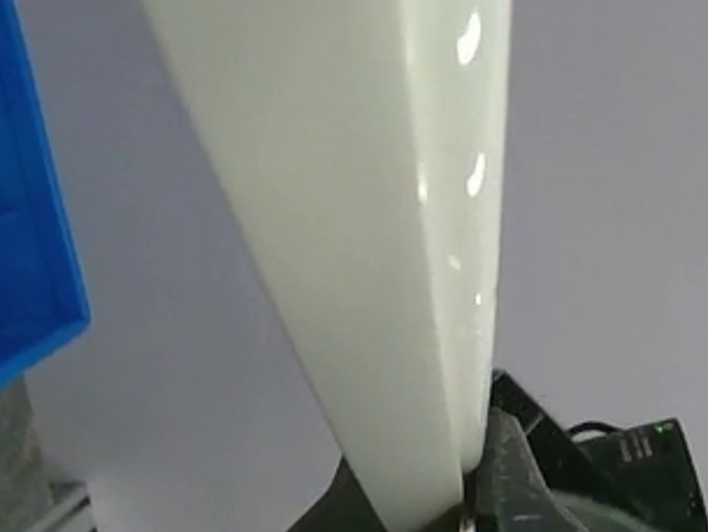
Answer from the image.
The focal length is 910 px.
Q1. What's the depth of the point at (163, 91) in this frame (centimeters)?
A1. 75.1 cm.

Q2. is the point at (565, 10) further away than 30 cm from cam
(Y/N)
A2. Y.

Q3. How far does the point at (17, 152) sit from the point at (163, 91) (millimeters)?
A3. 137 mm.

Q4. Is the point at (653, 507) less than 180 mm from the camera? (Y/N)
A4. N.

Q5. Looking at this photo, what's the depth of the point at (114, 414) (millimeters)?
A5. 801 mm.

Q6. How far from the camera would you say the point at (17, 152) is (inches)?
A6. 25.9 in.

